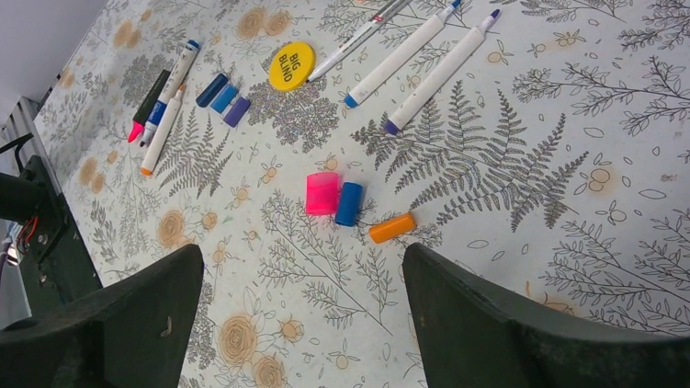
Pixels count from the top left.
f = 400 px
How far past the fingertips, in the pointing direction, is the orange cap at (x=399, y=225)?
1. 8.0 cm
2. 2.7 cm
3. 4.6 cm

1

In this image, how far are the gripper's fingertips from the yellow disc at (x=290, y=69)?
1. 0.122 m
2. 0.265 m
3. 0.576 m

2

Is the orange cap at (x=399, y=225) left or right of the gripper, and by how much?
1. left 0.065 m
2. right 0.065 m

2

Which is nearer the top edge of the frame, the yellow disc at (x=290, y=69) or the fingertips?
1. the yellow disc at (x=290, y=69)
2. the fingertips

1

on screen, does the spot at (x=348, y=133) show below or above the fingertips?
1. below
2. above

2

